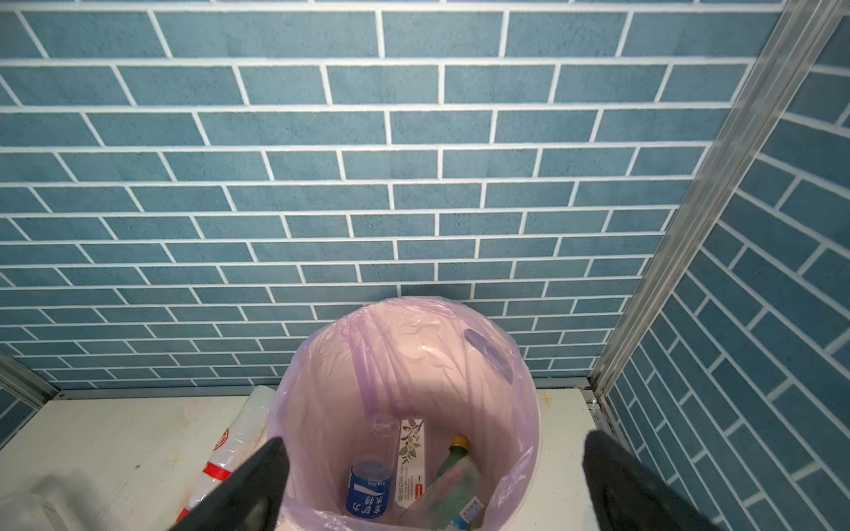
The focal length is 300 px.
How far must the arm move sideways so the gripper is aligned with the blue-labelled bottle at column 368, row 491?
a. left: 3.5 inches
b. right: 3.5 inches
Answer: a. left: 3.5 inches
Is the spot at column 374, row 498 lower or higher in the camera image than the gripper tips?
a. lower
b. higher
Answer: a. lower
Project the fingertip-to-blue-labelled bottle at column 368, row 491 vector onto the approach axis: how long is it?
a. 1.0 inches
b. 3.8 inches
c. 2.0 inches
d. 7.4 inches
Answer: d. 7.4 inches
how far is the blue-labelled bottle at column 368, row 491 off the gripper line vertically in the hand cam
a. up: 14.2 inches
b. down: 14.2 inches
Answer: b. down: 14.2 inches
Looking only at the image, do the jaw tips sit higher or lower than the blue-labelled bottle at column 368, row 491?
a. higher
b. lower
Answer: a. higher
